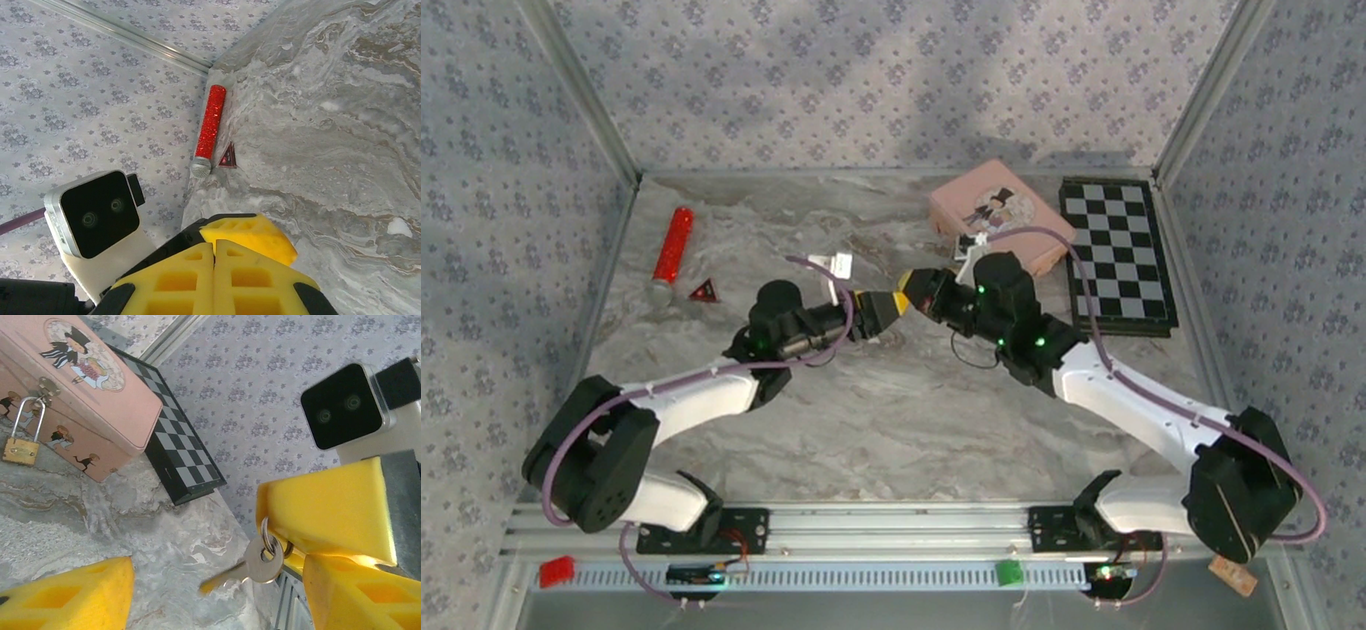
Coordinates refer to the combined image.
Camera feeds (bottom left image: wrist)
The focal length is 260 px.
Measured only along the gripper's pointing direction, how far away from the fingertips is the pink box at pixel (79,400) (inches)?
8.7 in
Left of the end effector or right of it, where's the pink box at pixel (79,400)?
left
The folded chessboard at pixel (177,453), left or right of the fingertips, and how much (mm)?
left: 76 mm
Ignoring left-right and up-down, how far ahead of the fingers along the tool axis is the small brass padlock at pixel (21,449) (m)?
0.184 m
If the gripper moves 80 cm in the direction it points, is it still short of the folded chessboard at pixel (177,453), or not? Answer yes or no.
no
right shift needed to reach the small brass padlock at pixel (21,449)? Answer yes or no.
no
